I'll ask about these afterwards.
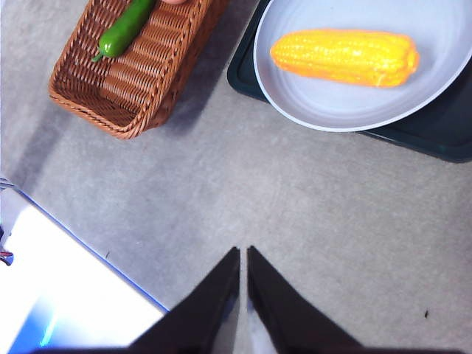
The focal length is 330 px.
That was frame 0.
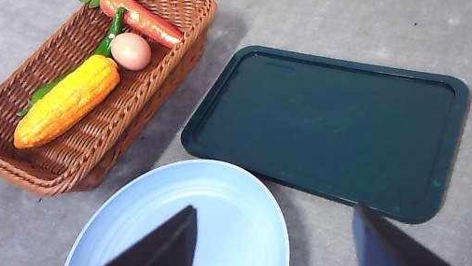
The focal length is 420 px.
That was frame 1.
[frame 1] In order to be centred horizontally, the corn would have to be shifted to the right.
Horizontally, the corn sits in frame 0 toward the right.
